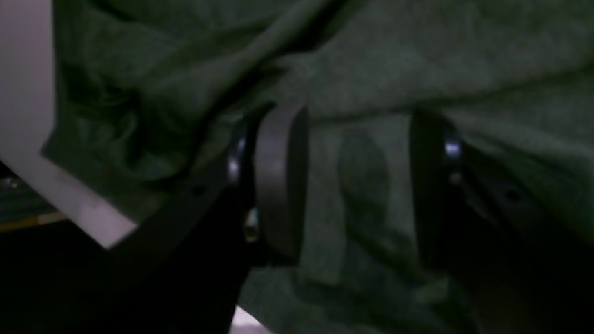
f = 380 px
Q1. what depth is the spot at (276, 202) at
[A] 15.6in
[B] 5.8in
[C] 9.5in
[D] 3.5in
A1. [D]

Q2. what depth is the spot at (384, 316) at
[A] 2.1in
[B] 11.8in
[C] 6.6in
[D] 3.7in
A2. [C]

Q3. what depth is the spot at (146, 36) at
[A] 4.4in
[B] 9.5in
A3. [B]

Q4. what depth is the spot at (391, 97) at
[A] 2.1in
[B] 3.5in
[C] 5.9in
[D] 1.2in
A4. [C]

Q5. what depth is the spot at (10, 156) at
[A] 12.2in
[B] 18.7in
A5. [B]

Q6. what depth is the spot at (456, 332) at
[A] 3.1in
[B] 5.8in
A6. [B]

